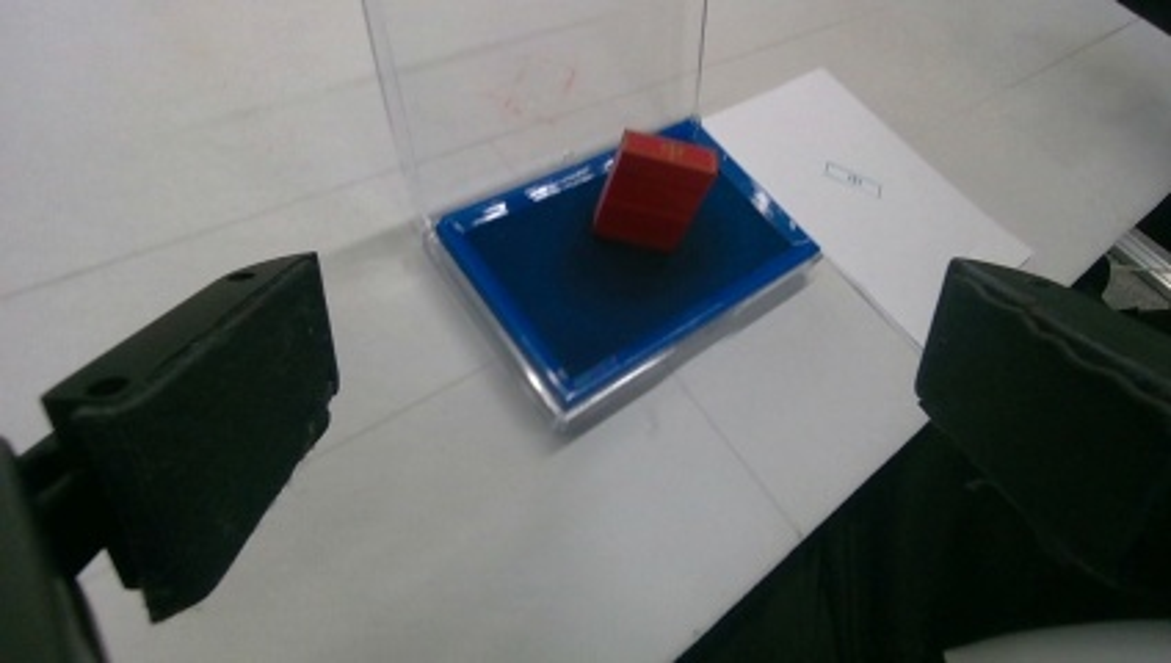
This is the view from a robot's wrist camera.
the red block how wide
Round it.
approx. 3 centimeters
